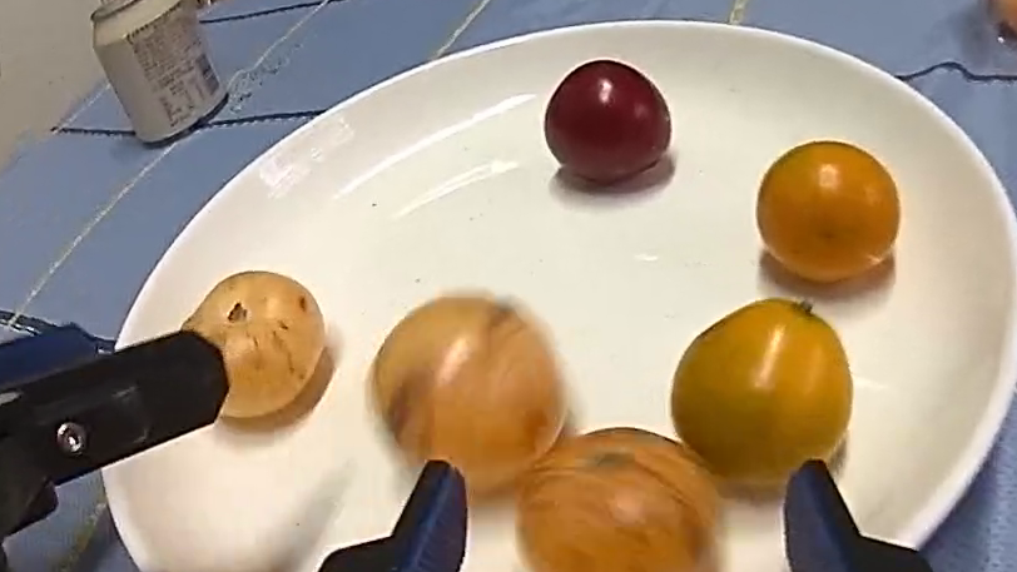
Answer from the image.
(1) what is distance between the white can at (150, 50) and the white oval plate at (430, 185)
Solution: 235 millimetres
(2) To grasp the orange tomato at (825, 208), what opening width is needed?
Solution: 37 millimetres
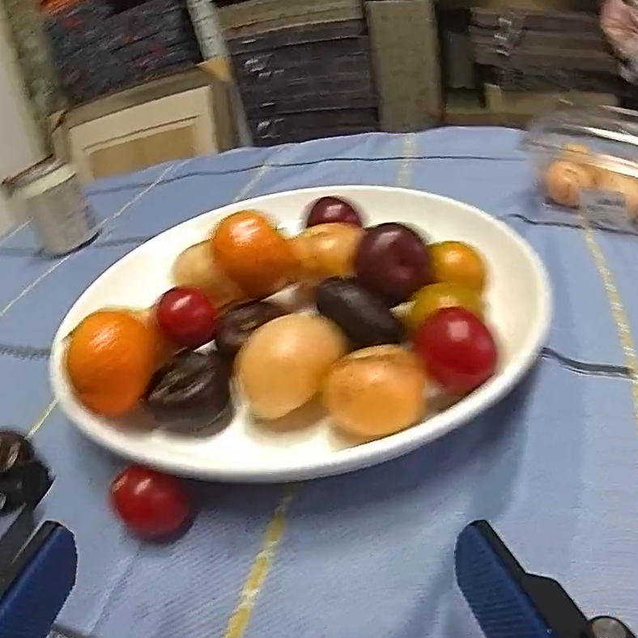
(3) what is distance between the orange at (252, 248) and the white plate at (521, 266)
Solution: 138 millimetres
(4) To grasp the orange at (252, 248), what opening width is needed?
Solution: 46 millimetres
